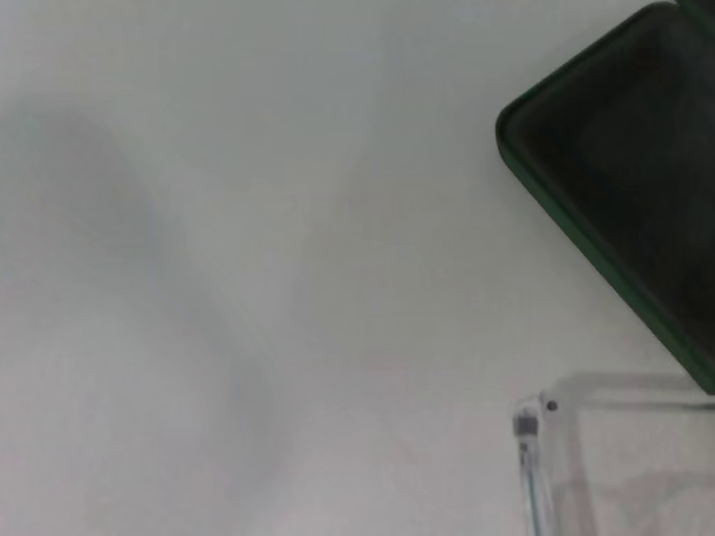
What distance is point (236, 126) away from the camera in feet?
0.906

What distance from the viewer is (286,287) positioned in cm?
25.3

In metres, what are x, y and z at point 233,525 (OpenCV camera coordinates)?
(-0.035, 0.072, 0.235)

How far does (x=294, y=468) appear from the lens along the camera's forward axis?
0.773ft

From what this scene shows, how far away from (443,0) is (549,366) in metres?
0.125

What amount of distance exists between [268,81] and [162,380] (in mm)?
104

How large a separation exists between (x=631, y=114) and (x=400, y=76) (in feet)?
0.245

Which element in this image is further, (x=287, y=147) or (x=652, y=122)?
(x=287, y=147)

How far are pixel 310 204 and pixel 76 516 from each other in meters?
0.115

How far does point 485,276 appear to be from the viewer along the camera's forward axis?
0.238 metres

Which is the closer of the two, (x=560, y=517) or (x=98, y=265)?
(x=560, y=517)

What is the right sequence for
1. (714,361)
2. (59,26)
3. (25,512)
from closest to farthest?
(714,361) → (25,512) → (59,26)

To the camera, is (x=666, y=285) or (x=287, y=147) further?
(x=287, y=147)

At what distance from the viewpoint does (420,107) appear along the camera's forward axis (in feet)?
0.855

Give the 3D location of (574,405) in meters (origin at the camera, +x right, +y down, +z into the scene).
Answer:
(0.058, 0.037, 0.221)

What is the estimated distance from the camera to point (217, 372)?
25.1 centimetres

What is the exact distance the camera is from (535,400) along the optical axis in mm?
223

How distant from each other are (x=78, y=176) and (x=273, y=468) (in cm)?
12.3

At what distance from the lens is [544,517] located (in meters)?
0.214

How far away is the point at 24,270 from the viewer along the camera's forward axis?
0.280 meters

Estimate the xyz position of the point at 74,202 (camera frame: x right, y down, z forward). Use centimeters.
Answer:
(-9.5, -2.2, 28.3)

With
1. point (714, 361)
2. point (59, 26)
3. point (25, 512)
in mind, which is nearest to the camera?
point (714, 361)

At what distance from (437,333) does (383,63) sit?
9.2cm
